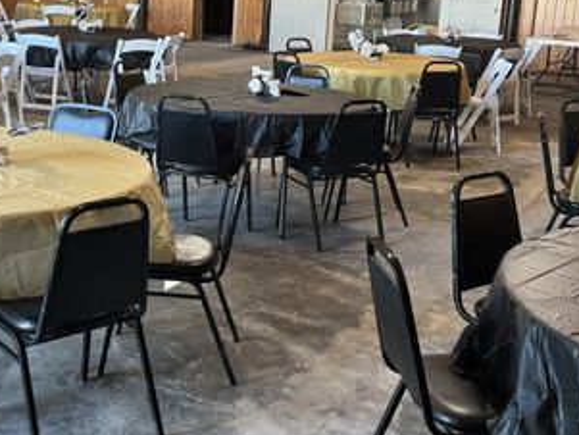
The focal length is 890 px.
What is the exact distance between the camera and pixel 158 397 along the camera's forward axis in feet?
10.6

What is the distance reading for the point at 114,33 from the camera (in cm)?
849

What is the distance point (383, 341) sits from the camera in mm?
2509

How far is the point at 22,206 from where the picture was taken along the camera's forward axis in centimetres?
271

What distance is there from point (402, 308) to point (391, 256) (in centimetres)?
13

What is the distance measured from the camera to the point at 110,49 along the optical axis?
789 cm

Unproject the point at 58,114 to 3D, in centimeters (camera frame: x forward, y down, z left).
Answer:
(409, -48, 109)

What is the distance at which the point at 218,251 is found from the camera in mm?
3305

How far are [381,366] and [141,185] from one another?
1261 mm

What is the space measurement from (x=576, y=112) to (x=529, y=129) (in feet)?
13.2

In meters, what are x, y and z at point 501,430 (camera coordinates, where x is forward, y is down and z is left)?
(2.31, 0.52, -0.52)

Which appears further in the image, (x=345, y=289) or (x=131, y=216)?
(x=345, y=289)

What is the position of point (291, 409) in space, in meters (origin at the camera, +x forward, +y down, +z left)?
(3.25, 0.68, 0.00)

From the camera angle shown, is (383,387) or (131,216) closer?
(131,216)

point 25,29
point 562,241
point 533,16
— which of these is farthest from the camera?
point 533,16

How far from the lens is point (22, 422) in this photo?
2.99 metres

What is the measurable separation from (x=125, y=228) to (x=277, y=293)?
1.79m

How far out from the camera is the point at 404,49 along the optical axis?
29.6ft

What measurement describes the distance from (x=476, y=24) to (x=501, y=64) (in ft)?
18.0

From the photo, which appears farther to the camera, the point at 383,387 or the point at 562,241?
the point at 383,387

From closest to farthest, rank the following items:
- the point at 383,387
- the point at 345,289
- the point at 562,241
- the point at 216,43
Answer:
the point at 562,241 < the point at 383,387 < the point at 345,289 < the point at 216,43

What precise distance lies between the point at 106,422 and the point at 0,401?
1.32ft

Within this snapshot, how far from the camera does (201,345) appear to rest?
3659 mm
